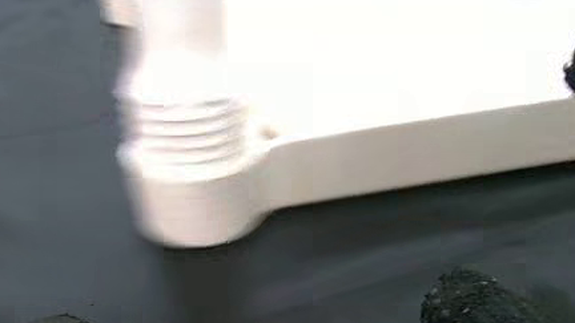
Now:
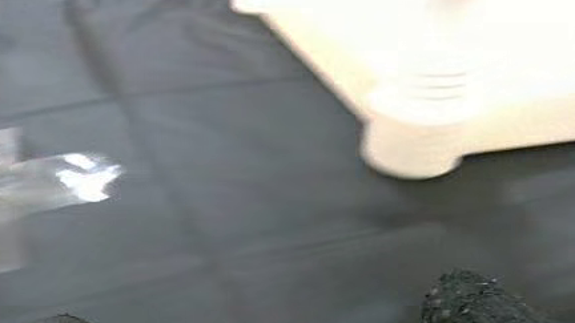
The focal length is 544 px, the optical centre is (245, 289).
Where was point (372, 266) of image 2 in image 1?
out of view
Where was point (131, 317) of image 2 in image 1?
out of view
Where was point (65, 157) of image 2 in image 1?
out of view
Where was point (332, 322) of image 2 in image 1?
out of view
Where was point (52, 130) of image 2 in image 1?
out of view
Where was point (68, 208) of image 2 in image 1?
out of view
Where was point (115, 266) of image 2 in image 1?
out of view
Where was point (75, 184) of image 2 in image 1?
out of view
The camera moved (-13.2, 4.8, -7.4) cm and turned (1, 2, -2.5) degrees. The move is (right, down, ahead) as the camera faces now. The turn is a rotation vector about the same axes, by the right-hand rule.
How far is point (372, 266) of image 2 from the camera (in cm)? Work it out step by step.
In image 1: out of view, so can't triangulate
Estimated depth ≈ 24.9 cm
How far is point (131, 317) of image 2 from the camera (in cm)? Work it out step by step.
In image 1: out of view, so can't triangulate
Estimated depth ≈ 22.2 cm
